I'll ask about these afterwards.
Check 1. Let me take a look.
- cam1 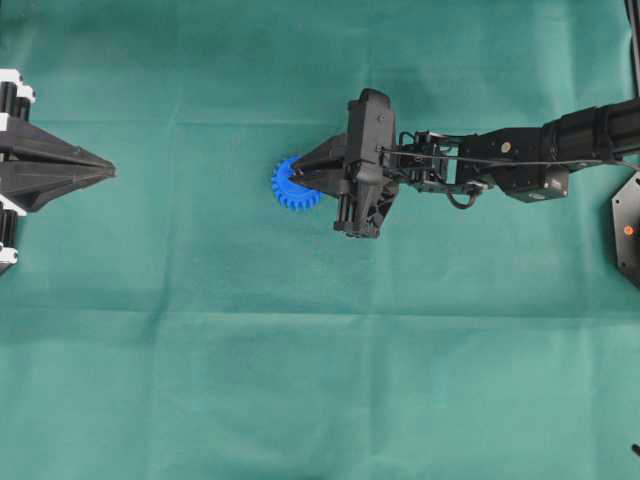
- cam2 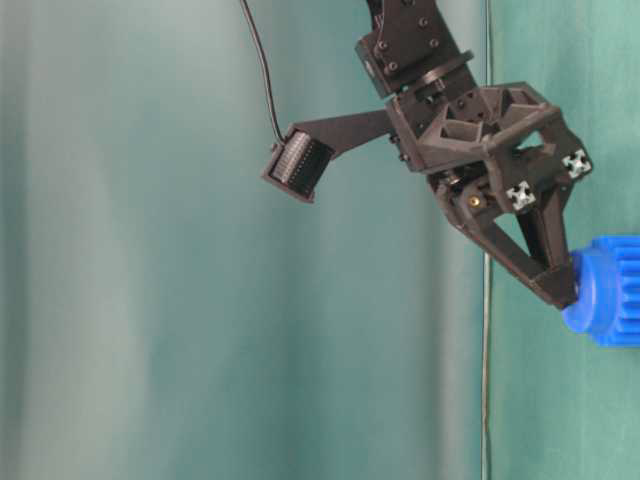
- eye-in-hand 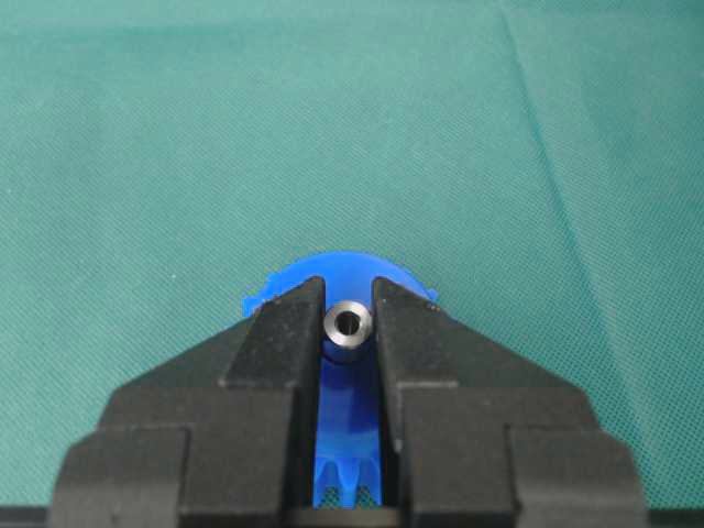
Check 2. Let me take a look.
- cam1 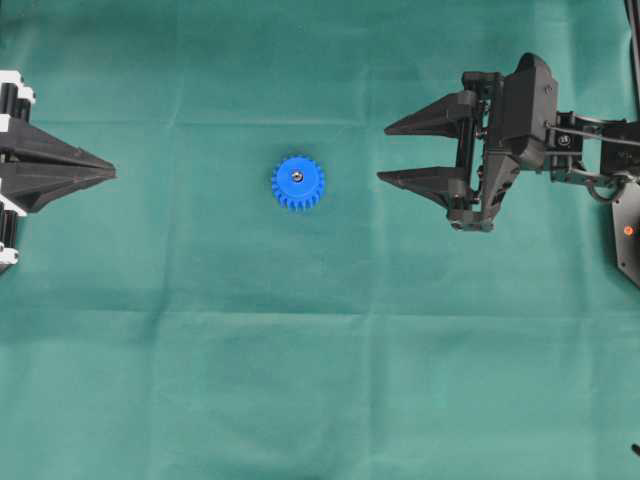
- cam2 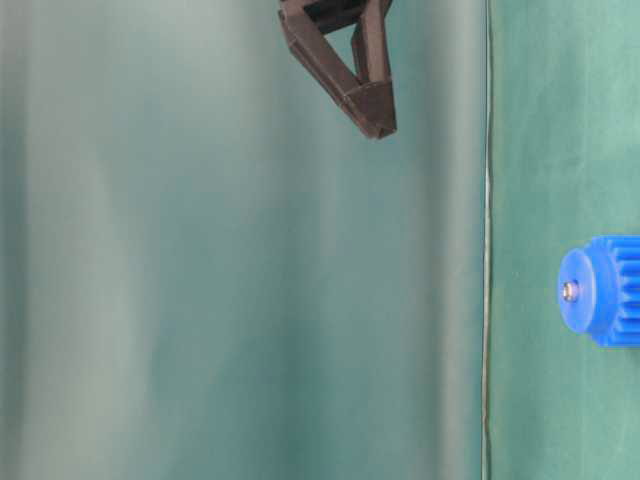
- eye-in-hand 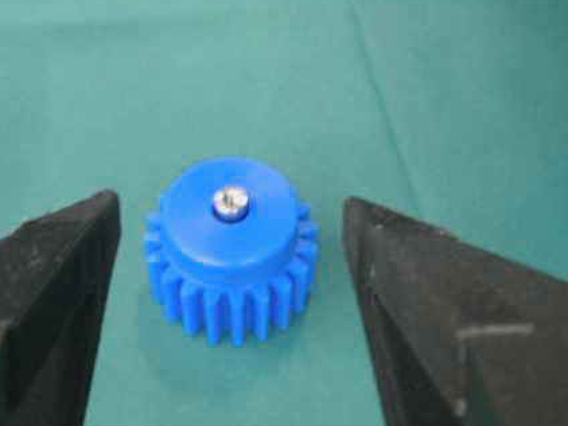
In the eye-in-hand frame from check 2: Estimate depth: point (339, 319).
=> The range from the camera to point (339, 319) is 33.9 centimeters.
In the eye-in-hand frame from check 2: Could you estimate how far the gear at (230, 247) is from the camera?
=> The gear at (230, 247) appears at a camera distance of 30.4 centimeters.
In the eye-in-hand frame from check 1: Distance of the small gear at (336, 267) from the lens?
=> The distance from the camera to the small gear at (336, 267) is 17.9 centimeters.
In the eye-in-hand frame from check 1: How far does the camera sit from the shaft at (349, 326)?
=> In camera coordinates, the shaft at (349, 326) has a depth of 16.0 centimeters.
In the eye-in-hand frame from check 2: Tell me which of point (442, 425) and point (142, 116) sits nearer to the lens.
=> Of point (442, 425) and point (142, 116), the shallower in depth is point (442, 425).
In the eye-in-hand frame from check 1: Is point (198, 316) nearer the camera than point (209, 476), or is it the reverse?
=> Depth-wise, of point (198, 316) and point (209, 476), the nearer is point (209, 476).
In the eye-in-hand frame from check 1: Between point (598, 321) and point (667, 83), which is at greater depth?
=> Ranking point (598, 321) and point (667, 83) by depth, the farther comes out as point (667, 83).
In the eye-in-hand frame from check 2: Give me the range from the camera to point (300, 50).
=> Looking through the camera, point (300, 50) is about 42.7 centimeters away.
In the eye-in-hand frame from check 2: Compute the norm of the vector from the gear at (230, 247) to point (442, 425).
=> The distance of the gear at (230, 247) from point (442, 425) is about 19.5 centimeters.
